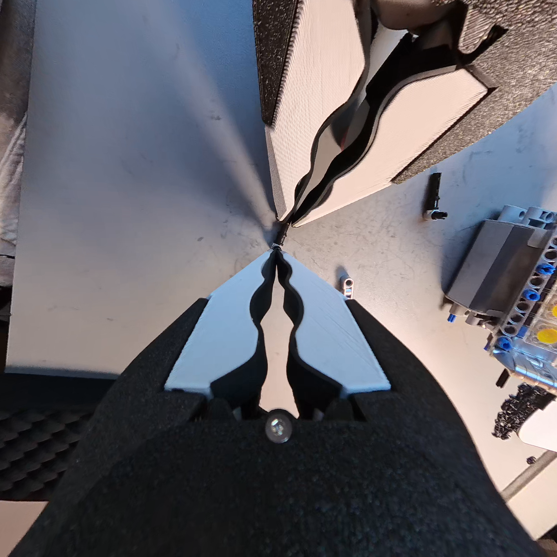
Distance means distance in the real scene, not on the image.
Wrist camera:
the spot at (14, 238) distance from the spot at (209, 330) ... 17.3 centimeters.
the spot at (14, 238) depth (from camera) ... 15.4 centimeters.
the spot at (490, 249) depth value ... 16.4 centimeters.
